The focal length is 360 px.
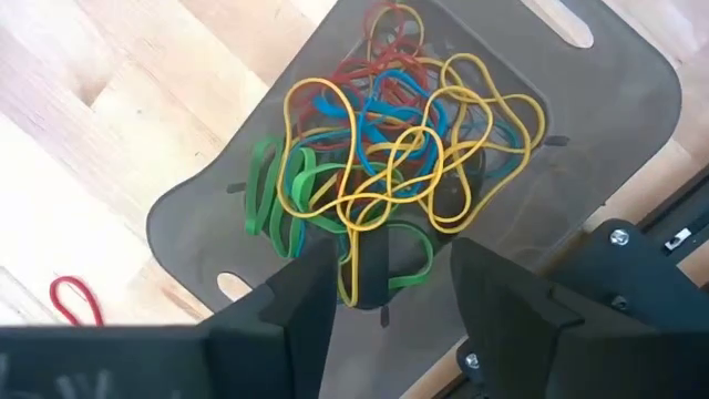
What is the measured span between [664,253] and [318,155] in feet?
0.642

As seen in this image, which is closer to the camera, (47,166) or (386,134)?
(386,134)

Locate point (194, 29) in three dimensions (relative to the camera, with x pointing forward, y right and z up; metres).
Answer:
(0.225, -0.100, 0.105)

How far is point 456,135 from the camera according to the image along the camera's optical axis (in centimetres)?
19.7

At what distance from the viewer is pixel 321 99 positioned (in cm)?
19.6

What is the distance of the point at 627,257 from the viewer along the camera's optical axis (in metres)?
0.193

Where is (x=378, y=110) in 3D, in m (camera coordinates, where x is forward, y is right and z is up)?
(0.198, 0.014, 0.048)

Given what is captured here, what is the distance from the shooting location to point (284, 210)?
21.8 cm

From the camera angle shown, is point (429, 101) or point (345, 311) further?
point (345, 311)

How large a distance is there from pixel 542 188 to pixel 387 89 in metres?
0.108

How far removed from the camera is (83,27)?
0.762 ft

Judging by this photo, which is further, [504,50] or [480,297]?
[504,50]

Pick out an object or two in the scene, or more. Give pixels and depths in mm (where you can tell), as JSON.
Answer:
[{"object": "bin", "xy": [620, 100], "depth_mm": 201}, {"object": "rubber bands", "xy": [387, 166]}]

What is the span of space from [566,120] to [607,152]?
3.0cm

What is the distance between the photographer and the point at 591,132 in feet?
0.678

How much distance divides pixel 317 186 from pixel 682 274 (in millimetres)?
201

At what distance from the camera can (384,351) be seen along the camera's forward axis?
0.227 m

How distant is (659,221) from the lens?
199 millimetres
